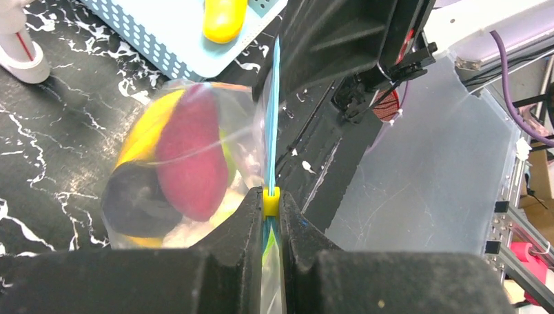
Question: Where in the image can you see the basket? If it isn't there, say not visible.
Answer: [160, 32]

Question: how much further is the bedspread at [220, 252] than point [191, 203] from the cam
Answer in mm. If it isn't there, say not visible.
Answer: not visible

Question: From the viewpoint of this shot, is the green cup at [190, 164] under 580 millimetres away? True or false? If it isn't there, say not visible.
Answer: not visible

Question: How far away does point [401, 152] sit from the point where this was shot in mm?
Answer: 592 millimetres, roughly.

